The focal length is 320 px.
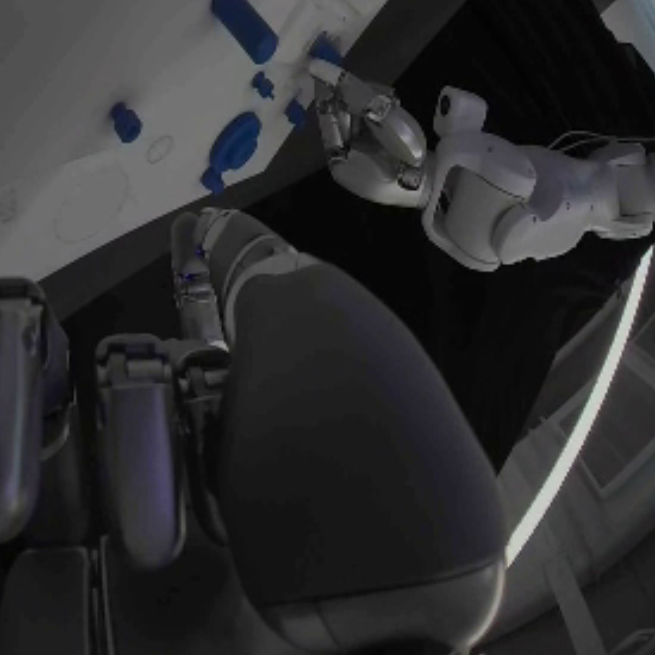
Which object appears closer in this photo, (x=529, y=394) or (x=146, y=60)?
(x=146, y=60)

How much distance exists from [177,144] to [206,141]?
0.041 metres

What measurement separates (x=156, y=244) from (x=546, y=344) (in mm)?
1412

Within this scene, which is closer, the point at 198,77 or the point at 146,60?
the point at 146,60

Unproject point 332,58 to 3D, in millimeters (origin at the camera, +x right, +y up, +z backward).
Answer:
(13, 207, -268)

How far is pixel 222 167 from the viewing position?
0.950ft

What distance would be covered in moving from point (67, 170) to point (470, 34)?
4.555ft

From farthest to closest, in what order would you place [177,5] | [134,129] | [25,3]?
[134,129] > [177,5] > [25,3]

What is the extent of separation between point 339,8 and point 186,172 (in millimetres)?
188

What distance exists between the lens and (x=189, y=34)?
124mm

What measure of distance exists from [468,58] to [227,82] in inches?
46.10

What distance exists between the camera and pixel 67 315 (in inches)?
10.33

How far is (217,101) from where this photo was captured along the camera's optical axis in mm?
216

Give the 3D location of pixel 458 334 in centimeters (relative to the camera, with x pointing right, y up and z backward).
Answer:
(45.2, -2.2, -107.1)

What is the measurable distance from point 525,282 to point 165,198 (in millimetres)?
1201

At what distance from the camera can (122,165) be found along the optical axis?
0.176 meters

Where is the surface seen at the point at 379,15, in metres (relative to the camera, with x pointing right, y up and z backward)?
(0.077, 0.298, -0.317)

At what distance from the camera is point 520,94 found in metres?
1.093

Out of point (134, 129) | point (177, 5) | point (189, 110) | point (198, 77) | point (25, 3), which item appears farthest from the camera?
point (189, 110)

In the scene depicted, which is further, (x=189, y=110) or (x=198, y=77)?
(x=189, y=110)

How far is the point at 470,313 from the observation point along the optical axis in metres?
1.061

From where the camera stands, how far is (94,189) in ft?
0.544

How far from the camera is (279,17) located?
0.628 feet
